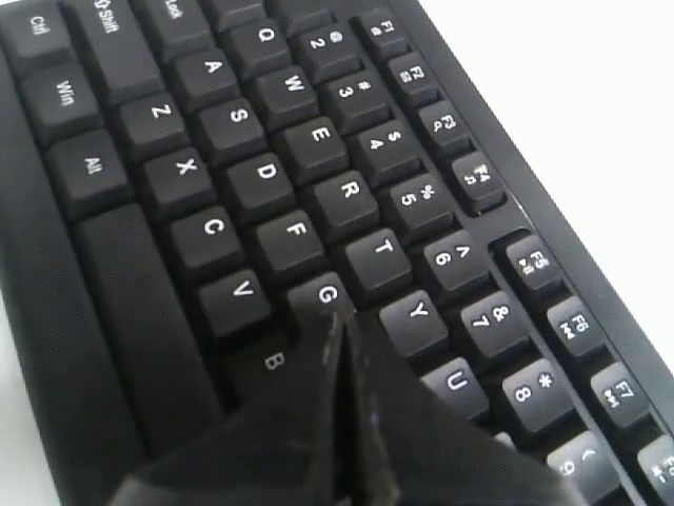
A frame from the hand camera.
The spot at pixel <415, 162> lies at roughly 0.150 m from the camera.
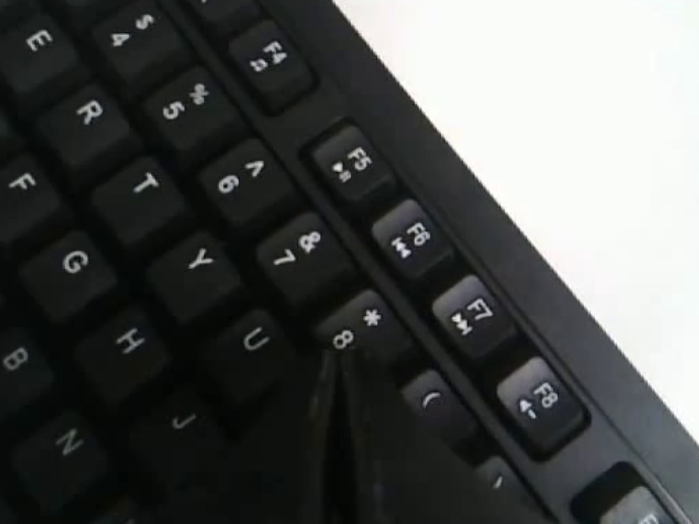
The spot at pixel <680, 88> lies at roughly 0.160 m from the camera.
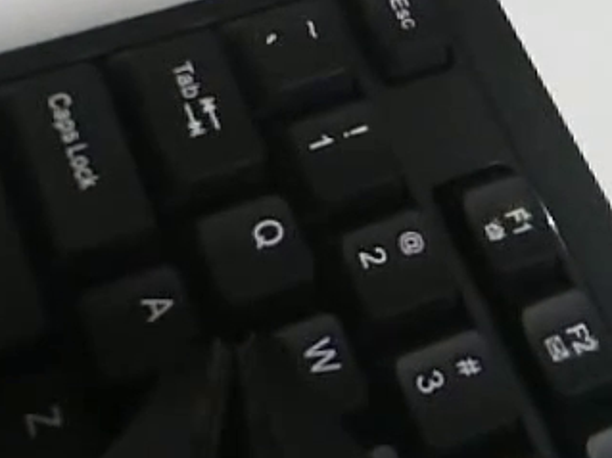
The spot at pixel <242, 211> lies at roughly 0.137 m from the camera.
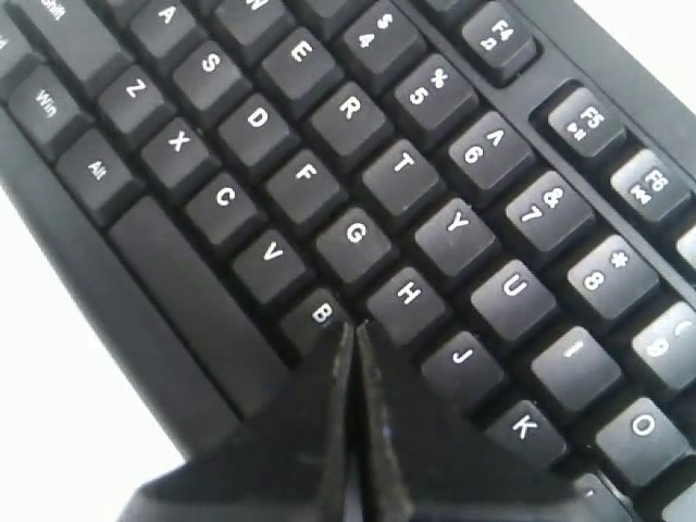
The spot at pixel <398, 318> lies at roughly 0.123 m from the camera.
